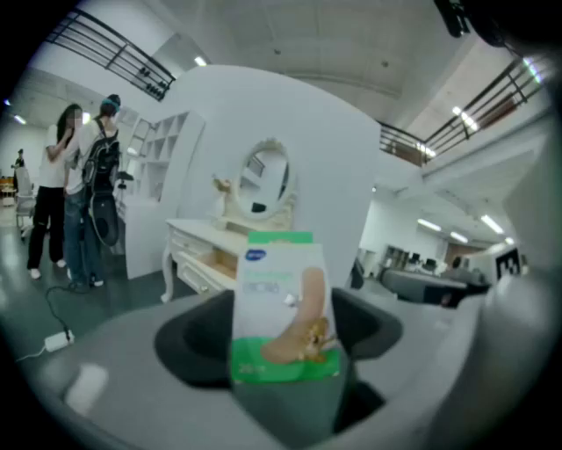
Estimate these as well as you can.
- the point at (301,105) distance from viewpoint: 1002 mm
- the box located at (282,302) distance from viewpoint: 81 mm
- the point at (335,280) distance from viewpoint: 983 mm
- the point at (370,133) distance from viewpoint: 897 mm
